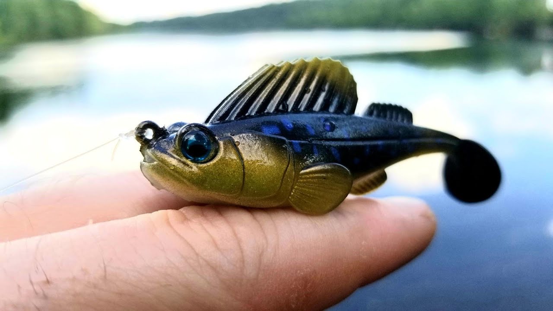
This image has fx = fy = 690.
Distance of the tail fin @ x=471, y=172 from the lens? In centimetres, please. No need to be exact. 15 cm.
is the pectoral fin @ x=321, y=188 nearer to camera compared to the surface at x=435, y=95 Yes.
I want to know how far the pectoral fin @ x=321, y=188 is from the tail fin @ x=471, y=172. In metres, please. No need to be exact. 0.05 m.
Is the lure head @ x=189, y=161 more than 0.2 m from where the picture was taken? No.
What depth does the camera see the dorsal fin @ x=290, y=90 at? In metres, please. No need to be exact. 0.13 m.
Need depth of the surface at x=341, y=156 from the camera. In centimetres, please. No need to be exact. 13 cm.
